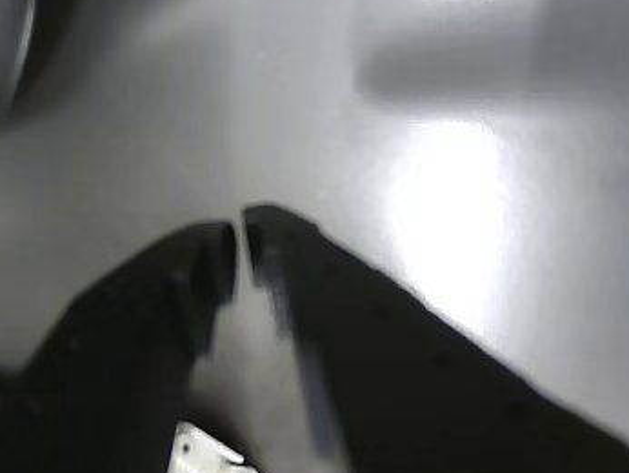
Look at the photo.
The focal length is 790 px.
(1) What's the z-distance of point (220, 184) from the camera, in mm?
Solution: I'd estimate 168 millimetres.
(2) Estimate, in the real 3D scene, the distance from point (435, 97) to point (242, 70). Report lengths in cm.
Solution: About 4.0 centimetres.
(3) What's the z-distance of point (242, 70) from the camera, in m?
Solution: Approximately 0.149 metres.
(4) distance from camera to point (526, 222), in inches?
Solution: Depth: 5.3 inches.
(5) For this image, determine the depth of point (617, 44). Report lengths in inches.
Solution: Around 4.3 inches.
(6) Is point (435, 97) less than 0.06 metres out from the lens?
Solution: no
